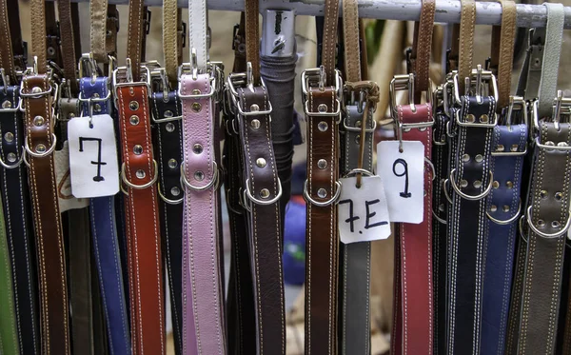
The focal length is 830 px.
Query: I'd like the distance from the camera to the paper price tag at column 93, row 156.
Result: The camera is 649 mm from the paper price tag at column 93, row 156.
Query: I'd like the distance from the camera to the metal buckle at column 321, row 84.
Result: The camera is 651 mm from the metal buckle at column 321, row 84.
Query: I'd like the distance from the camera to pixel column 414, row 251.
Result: The camera is 679 mm from pixel column 414, row 251.
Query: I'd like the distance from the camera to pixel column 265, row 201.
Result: The camera is 641 mm from pixel column 265, row 201.
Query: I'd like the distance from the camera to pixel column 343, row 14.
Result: The camera is 662 mm from pixel column 343, row 14.
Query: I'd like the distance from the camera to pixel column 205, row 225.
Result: The camera is 645 mm from pixel column 205, row 225.
